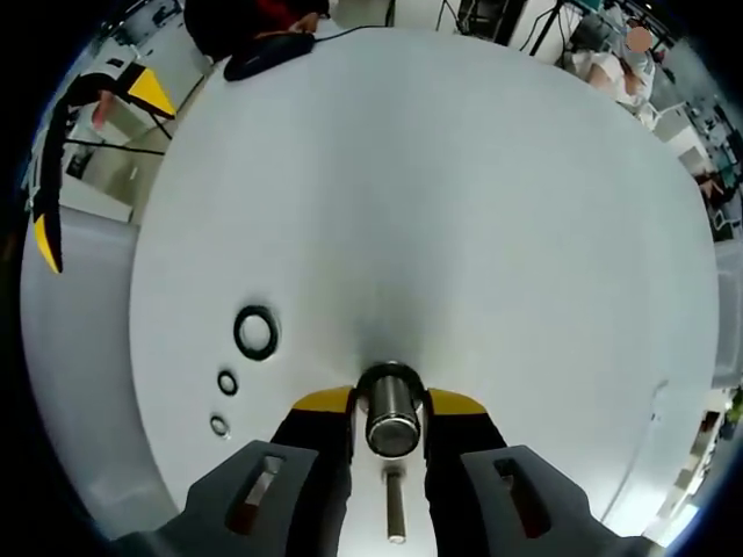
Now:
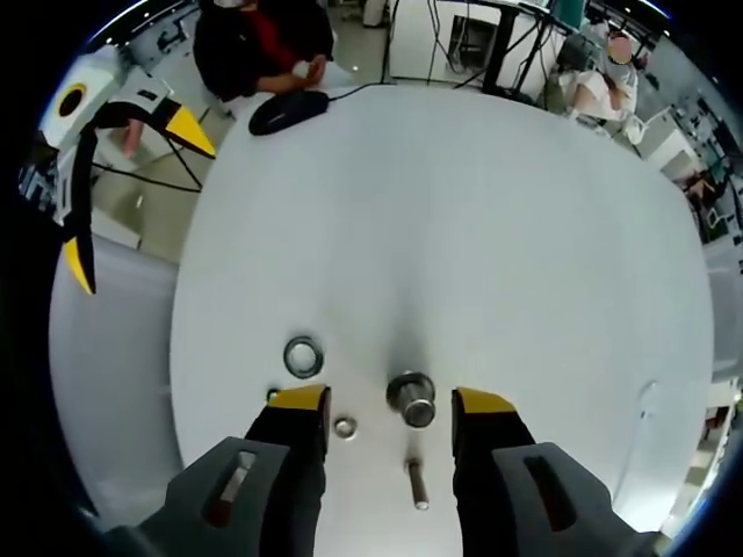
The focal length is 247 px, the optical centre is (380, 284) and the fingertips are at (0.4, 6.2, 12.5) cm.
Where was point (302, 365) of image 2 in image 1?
[255, 344]
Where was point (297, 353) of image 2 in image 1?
[250, 327]
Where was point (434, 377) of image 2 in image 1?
[421, 369]
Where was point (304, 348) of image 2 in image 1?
[258, 322]
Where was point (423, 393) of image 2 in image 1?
[402, 400]
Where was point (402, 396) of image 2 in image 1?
[377, 393]
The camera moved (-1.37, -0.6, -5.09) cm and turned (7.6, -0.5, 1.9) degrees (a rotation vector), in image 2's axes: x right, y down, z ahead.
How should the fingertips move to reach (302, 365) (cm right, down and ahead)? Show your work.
Match in image 1: (255, 344)
Lens distortion: too large to triangulate
Depth ≈ 18.9 cm
Right of the camera ≈ -6.5 cm
Down from the camera ≈ 6.8 cm
From the fingertips = (right, down, depth) - fingertips = (-6.5, 6.8, 18.9) - (0.4, 6.2, 12.5) = (-6.9, 0.6, 6.4) cm
Between the fingers? no
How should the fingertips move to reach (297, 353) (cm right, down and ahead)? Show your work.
Match in image 1: (250, 327)
Lens distortion: too large to triangulate
Depth ≈ 19.1 cm
Right of the camera ≈ -6.9 cm
Down from the camera ≈ 5.7 cm
From the fingertips = (right, down, depth) - fingertips = (-6.9, 5.7, 19.1) - (0.4, 6.2, 12.5) = (-7.3, -0.5, 6.6) cm
Between the fingers? no
